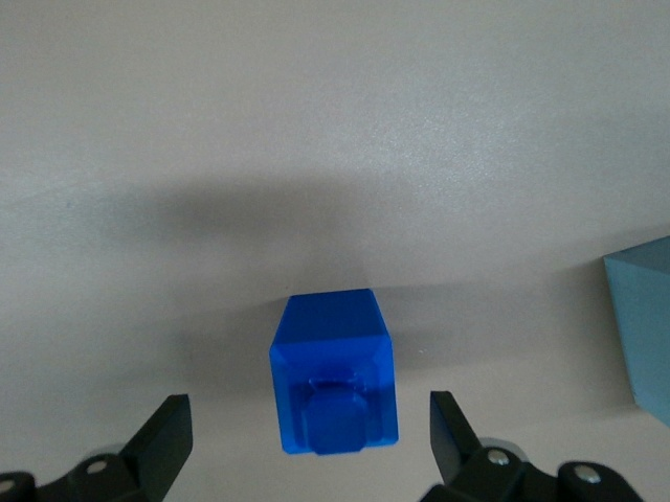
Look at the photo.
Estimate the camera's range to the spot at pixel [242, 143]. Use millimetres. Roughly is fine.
204 millimetres

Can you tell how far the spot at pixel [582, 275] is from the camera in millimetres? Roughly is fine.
216 millimetres

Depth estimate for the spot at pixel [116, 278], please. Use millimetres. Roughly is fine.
211 millimetres

